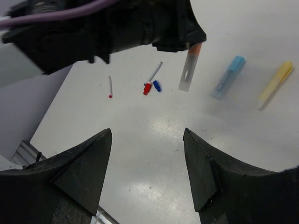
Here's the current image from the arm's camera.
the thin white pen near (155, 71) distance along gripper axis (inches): 14.2
